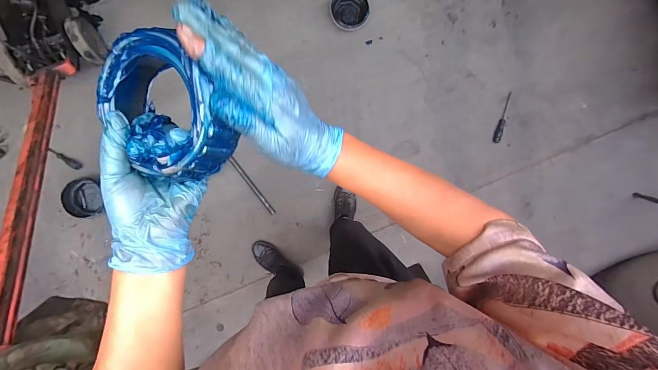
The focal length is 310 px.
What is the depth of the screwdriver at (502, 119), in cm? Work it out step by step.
Edges: (511, 92), (494, 143)
True span across the view ≈ 25.0 cm
Span in pixels = √((511 - 494)² + (143 - 92)²) = 54 px
Distance = focal length × true span / span in pixels = 310 × 25.0 / 54 = 143.5 cm
